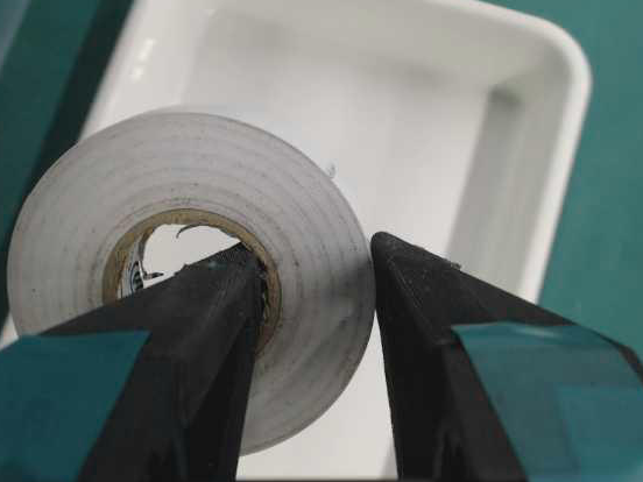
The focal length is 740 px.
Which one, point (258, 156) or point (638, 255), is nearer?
point (258, 156)

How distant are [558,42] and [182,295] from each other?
0.991ft

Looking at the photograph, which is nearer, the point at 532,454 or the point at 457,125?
the point at 532,454

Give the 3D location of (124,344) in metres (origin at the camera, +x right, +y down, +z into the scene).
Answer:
(-0.026, 0.013, 0.096)

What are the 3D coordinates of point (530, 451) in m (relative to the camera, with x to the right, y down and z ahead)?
(0.022, 0.022, 0.079)

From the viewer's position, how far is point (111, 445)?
78 mm

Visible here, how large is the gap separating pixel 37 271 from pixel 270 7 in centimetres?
29.8

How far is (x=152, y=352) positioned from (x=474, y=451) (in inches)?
1.60

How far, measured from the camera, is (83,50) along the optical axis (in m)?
0.408

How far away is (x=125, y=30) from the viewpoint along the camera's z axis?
371mm

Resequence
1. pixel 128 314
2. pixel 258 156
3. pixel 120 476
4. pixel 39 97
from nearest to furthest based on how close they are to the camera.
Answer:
pixel 120 476 < pixel 128 314 < pixel 258 156 < pixel 39 97

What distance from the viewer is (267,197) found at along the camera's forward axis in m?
0.140

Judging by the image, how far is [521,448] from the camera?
79mm

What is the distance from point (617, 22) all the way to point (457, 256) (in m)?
0.164

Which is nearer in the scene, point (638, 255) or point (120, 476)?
point (120, 476)

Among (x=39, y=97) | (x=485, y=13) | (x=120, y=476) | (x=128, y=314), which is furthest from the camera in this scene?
(x=39, y=97)

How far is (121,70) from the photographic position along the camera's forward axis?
1.189 feet

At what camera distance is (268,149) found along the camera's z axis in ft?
0.452

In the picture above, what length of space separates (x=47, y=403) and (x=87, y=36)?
1.195 ft

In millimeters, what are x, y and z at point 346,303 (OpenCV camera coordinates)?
(5, 12, 146)

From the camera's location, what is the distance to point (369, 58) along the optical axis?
1.342ft

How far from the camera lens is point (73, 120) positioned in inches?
15.74

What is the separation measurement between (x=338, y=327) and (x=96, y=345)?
0.061m
